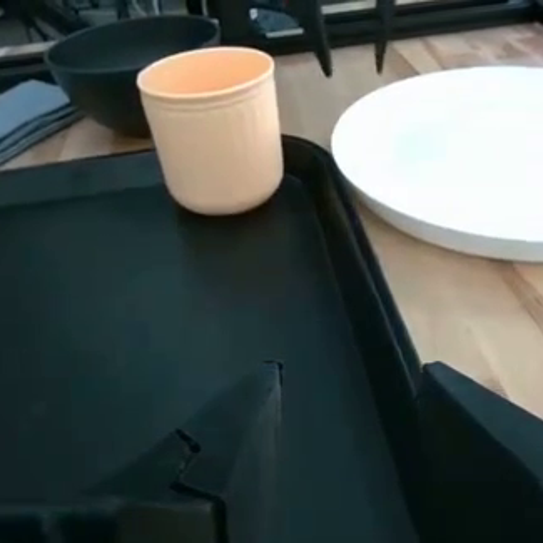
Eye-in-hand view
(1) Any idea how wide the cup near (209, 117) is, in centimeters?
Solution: 7.8 centimeters
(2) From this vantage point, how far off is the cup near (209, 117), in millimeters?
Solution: 320 millimeters
